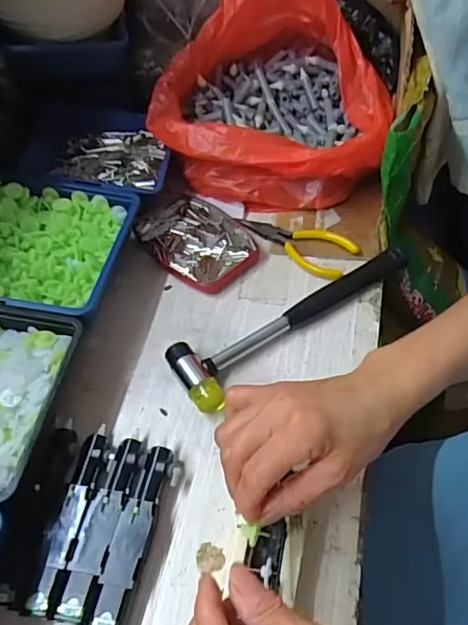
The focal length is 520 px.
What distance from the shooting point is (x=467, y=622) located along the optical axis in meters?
0.399

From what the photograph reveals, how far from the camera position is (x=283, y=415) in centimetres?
27.9

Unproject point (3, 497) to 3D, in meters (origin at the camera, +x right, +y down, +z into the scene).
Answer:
(-0.142, 0.117, 0.339)

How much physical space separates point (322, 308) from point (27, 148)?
33.3cm

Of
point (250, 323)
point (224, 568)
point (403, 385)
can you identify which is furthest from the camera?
point (250, 323)

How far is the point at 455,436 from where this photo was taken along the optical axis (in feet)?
1.641

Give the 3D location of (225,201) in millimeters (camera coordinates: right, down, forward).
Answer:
(-4, -113, 545)

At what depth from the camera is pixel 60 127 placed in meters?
0.572

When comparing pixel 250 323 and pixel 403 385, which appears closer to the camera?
pixel 403 385

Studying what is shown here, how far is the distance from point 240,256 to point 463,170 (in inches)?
9.42

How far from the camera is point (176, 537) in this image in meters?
0.360

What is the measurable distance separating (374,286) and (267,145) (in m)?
0.166

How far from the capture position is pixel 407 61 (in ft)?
1.545

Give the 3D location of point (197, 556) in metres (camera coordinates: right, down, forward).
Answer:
(-0.022, 0.165, 0.349)

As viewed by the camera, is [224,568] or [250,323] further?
[250,323]

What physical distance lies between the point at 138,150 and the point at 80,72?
8.8 centimetres

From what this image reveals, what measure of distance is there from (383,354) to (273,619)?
0.544 ft

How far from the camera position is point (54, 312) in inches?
16.49

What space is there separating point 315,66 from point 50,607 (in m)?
0.578

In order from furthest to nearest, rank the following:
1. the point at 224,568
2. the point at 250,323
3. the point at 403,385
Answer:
the point at 250,323, the point at 224,568, the point at 403,385

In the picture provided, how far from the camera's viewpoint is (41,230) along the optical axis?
0.479m

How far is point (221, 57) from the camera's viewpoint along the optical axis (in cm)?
59.0
